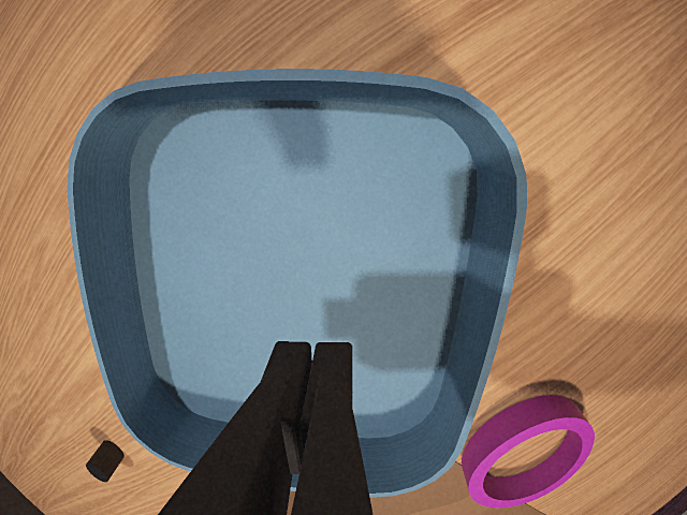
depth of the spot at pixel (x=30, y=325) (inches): 7.7
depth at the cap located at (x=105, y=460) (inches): 8.1
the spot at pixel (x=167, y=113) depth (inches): 5.7
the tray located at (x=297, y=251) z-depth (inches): 6.5
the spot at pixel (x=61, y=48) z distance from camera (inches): 5.4
